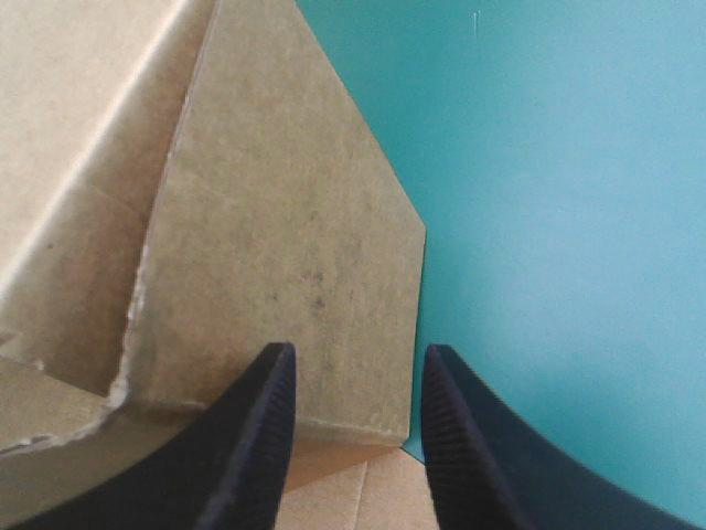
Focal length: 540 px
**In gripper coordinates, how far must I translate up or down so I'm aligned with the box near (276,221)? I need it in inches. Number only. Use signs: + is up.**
1.2

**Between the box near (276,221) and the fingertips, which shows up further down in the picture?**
the fingertips

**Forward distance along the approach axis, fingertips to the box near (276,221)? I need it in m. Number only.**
0.025

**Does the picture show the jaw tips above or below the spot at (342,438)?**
above

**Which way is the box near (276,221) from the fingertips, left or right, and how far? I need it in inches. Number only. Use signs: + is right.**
-0.8

